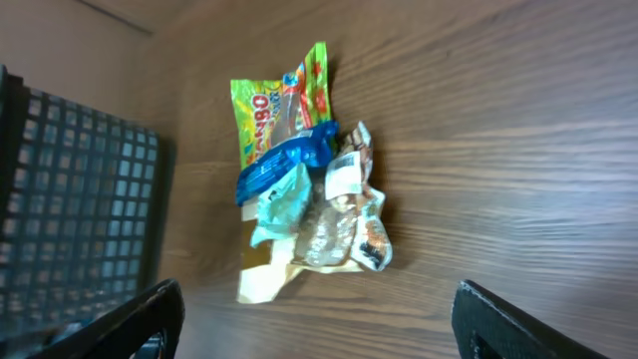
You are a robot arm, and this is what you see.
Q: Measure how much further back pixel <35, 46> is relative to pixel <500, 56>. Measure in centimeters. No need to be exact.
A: ~55 centimetres.
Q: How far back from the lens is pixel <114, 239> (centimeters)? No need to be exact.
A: ~58 centimetres.
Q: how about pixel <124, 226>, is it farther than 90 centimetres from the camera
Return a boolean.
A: False
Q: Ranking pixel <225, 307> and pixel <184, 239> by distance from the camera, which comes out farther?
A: Pixel <184, 239>.
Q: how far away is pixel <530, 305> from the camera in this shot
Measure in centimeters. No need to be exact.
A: ~24 centimetres.
